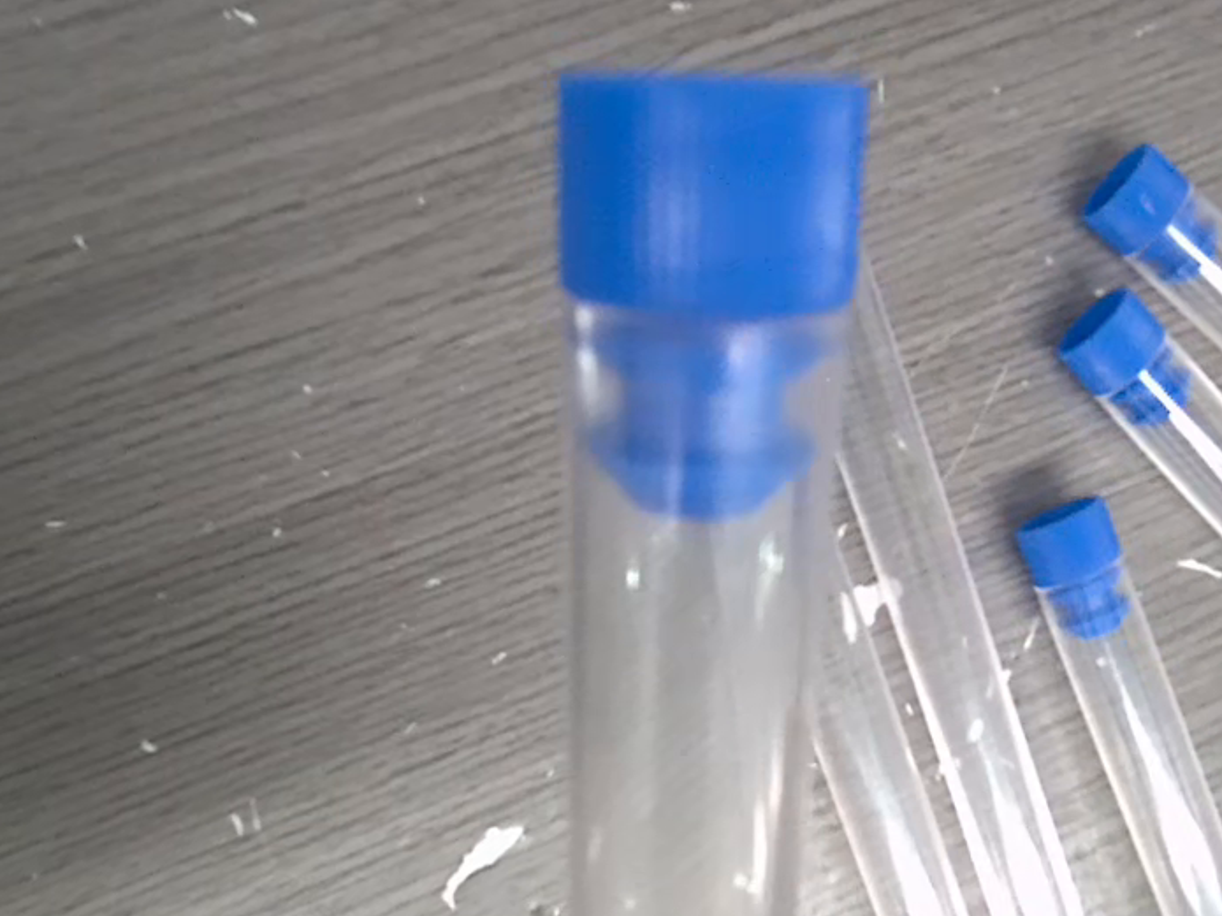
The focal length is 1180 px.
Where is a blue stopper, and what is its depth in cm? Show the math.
Position in the image: (1068, 544)
Endpoints: (1055, 508), (1105, 634)
Span in the image = sqrt((1105 - 1055)**2 + (634 - 508)**2) = 136 px
Physical span ~ 2.3 cm
Distance from the camera = focal length * physical span / span in the image = 1180 * 2.3 / 136 = 20.0 cm
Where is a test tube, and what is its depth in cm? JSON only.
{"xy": [1150, 215], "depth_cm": 19.5}
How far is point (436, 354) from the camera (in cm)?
18.4
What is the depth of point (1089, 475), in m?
0.207
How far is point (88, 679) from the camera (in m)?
0.174
